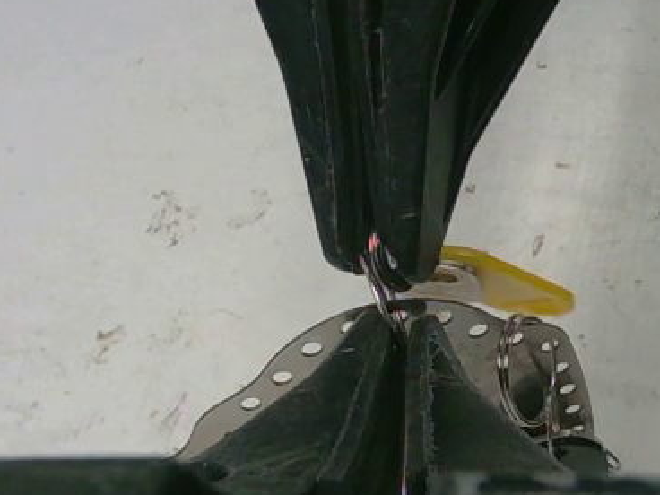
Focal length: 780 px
[request] Tell me how far into the scene point (45, 221) sits, measured from the camera. Give it in meters.
[reply] 0.446 meters.
[request] How far is point (271, 149) from where the picture was taken, in meters?
[reply] About 0.412 meters from the camera.
[request] Okay, point (637, 70) versus point (373, 400): which one's closer to the camera?
[reply] Point (373, 400) is closer.
